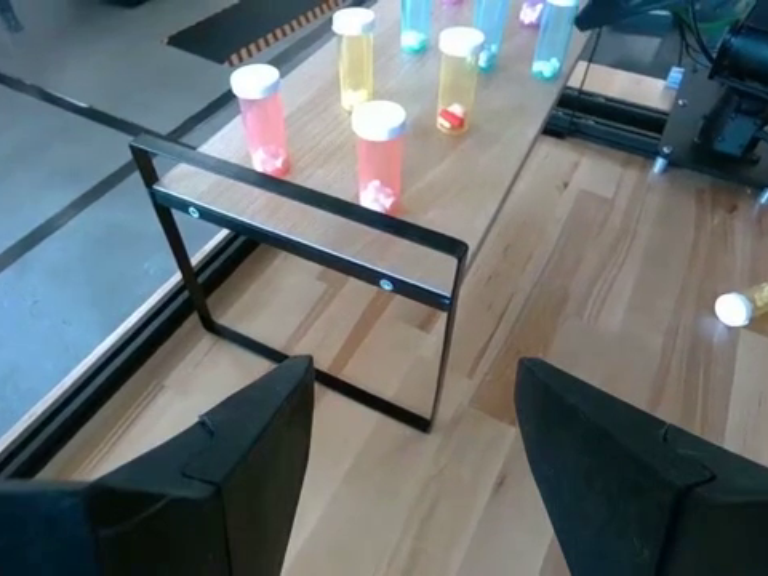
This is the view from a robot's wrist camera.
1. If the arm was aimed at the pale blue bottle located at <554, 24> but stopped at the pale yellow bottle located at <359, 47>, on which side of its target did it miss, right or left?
left
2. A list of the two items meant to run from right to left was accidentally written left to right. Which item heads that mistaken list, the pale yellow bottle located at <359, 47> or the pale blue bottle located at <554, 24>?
the pale yellow bottle
